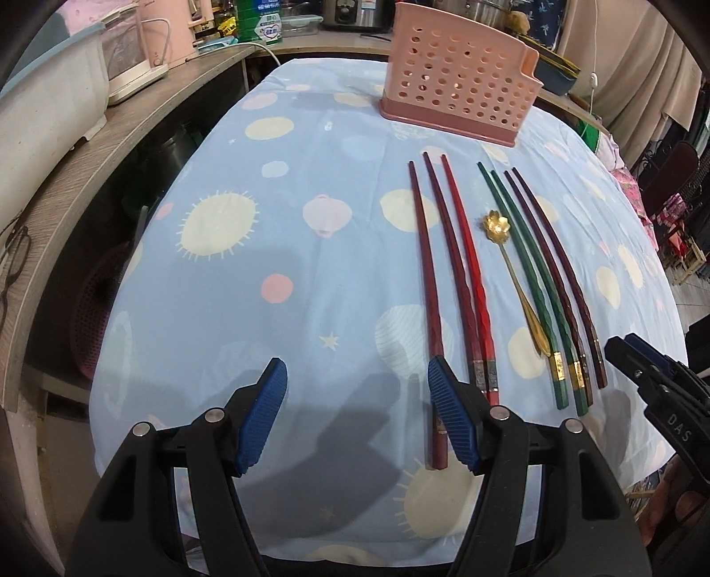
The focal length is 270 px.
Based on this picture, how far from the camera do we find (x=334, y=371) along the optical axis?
13.9 cm

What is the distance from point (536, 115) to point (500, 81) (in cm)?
32.0

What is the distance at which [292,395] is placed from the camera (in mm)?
131

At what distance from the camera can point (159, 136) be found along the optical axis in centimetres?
37.7

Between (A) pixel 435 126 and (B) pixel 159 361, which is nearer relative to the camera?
(B) pixel 159 361

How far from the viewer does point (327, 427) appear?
12.5cm

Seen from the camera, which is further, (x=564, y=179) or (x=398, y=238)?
(x=564, y=179)

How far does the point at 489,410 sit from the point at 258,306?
13.0cm

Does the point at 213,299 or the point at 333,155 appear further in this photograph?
the point at 333,155

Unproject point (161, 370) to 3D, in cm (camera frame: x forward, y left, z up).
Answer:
(12.8, 11.7, -4.9)

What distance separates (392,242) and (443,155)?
130 millimetres

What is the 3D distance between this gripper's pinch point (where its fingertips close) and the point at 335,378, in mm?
18

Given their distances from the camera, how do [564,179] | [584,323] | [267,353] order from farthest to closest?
1. [564,179]
2. [584,323]
3. [267,353]

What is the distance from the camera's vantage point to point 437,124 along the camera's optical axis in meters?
0.268

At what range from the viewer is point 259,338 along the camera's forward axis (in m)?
0.144

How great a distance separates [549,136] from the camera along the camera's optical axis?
334 millimetres

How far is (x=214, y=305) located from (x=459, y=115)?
12.27 inches

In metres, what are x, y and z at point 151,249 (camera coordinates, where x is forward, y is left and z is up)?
(0.167, 0.158, 0.030)

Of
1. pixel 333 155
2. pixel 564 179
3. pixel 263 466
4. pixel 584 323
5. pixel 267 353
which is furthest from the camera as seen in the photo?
pixel 564 179

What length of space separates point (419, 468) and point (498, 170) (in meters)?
0.278

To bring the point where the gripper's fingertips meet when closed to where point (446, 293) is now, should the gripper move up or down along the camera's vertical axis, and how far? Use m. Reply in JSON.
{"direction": "up", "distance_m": 0.032}

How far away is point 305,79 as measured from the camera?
324 millimetres

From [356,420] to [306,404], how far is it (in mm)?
27

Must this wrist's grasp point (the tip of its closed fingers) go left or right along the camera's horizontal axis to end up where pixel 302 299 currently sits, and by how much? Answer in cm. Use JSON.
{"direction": "left", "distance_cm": 3.1}

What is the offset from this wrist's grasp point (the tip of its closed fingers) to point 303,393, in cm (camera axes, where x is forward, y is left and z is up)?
(0.2, 2.7, -2.0)

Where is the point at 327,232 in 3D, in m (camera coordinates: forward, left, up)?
(0.181, 0.019, 0.037)

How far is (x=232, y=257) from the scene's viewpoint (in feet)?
0.546
